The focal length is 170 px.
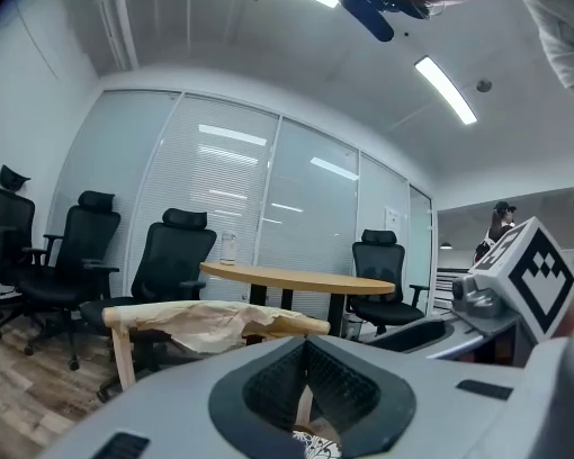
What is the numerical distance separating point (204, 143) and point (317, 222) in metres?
1.329

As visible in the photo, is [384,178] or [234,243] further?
[384,178]

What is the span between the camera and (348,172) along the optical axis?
6.330 ft

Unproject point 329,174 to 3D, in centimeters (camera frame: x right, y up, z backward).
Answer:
(46.2, 61.5, -182.7)

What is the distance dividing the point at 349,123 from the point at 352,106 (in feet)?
1.328

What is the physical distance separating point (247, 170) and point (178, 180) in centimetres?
61.1

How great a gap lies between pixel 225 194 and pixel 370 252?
1442mm

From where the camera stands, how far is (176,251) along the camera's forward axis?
1082 mm

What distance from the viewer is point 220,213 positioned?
1.411 metres

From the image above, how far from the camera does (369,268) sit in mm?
1441

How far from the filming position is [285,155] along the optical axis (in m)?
1.687

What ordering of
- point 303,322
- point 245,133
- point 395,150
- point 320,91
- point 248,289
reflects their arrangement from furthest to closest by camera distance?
point 395,150, point 320,91, point 245,133, point 248,289, point 303,322

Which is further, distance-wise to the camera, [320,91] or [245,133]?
[320,91]

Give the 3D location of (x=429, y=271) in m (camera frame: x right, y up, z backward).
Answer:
(2.510, -0.698, -2.360)

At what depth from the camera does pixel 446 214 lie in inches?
102.02

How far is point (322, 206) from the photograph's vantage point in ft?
5.690

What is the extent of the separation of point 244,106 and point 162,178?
3.644 feet

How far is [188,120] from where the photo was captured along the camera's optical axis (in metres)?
1.424

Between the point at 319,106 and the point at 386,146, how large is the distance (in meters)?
1.220

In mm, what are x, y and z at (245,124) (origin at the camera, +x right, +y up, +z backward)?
(-426, 1080, -1604)

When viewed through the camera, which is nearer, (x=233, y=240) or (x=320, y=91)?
(x=233, y=240)

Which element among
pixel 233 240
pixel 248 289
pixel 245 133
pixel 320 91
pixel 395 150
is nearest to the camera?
pixel 233 240

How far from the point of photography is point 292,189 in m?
1.650
